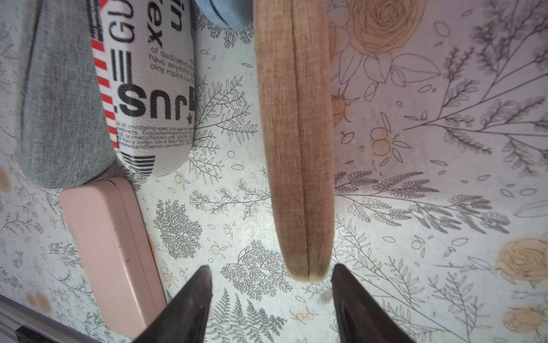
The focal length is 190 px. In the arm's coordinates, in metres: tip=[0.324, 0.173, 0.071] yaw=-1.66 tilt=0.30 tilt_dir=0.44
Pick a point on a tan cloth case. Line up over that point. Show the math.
Tan cloth case: at (296, 133)
Going straight down, the gripper lands at: (283, 221)
Error right in the image ≈ 0.010 m
Error up in the image ≈ 0.066 m
Image right, in the arm's axes = (cos(yaw), sin(yaw)) = (cos(-1.66), sin(-1.66)) = (-0.089, -0.996)
Image up, in the arm's axes = (-sin(yaw), cos(yaw)) = (0.996, -0.089)
Move = error right × image right + error up × image up = 0.010 × (-0.089, -0.996) + 0.066 × (0.996, -0.089) = (0.065, -0.016) m
Target = tip + move = (0.324, 0.173) + (0.065, -0.016) = (0.389, 0.157) m
Length of the move = √(0.065² + (-0.016)²) = 0.067 m
Lined up before the move (within 0.02 m)? 0.067 ≥ 0.02, so no
